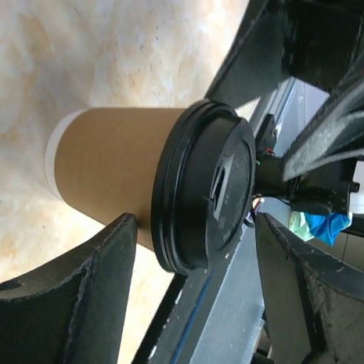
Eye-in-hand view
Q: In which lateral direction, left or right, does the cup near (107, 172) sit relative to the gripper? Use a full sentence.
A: To reach the cup near (107, 172), the hand has to go left.
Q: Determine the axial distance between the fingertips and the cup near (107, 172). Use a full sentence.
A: The fingertips would draw even with the cup near (107, 172) after a forward move of 2.2cm.
